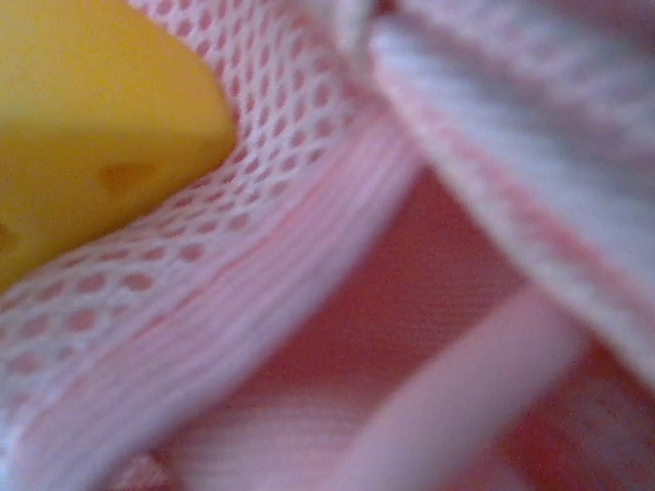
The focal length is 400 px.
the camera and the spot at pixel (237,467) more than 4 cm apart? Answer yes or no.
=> yes
